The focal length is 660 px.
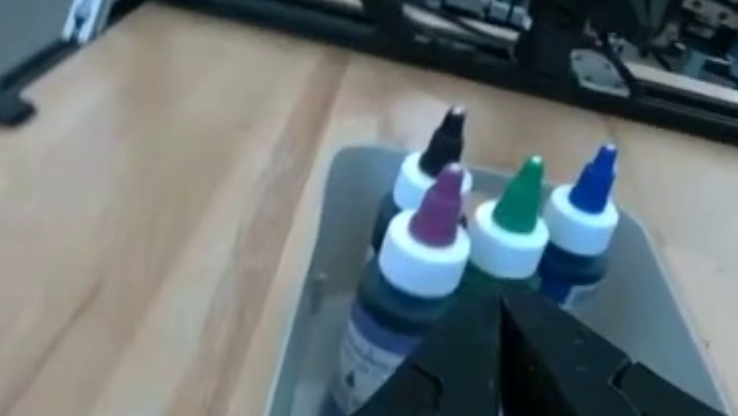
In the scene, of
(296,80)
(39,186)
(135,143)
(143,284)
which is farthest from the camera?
(296,80)

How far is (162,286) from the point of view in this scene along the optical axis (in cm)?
30.6

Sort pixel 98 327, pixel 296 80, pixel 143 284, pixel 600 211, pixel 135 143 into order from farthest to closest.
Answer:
pixel 296 80, pixel 135 143, pixel 143 284, pixel 98 327, pixel 600 211

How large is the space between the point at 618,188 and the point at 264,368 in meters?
0.310

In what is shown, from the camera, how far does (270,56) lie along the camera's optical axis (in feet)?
1.778

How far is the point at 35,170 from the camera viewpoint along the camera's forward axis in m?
0.358

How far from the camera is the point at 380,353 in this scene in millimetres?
217

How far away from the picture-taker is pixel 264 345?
0.289m

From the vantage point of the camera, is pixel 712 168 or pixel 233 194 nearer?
pixel 233 194

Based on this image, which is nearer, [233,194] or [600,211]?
[600,211]

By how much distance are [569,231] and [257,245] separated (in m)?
0.166

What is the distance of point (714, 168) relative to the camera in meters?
0.542

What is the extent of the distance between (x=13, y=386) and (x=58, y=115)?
0.203 metres

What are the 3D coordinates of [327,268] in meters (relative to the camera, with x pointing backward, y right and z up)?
(-0.306, -0.018, -0.027)

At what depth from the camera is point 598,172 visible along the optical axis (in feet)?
0.769

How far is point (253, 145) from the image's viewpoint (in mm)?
423

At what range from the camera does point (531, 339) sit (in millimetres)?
81

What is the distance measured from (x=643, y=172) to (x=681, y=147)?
8.9 cm

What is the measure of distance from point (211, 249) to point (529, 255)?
17.3 cm

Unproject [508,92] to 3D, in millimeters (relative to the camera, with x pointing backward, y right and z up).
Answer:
(-585, 126, 104)

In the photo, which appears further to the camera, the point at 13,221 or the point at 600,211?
the point at 13,221

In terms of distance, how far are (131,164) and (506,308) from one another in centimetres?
32.7

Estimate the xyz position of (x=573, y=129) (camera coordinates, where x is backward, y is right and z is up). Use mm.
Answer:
(-550, 175, 67)
